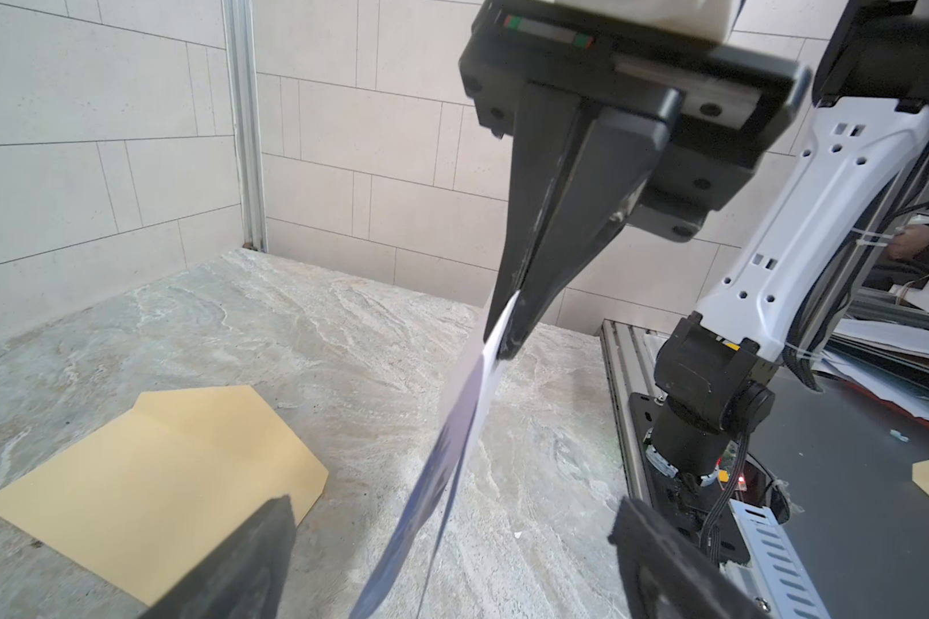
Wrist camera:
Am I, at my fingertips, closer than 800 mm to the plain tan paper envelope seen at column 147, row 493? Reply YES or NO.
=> YES
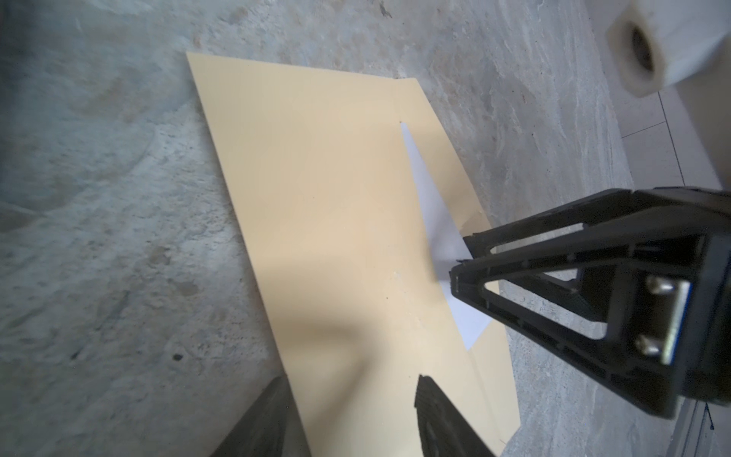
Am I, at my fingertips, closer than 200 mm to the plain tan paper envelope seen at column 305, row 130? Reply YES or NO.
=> YES
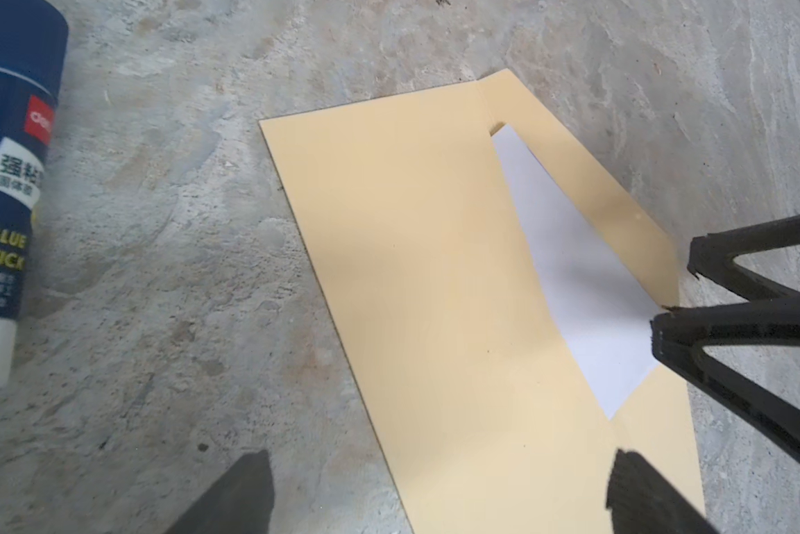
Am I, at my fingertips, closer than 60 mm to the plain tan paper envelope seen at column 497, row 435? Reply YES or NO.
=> NO
